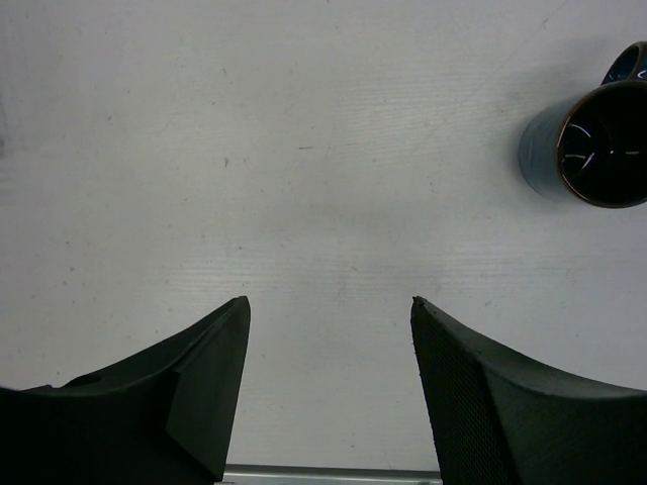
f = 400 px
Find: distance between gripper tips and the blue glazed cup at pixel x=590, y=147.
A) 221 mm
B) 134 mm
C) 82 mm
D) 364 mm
A)
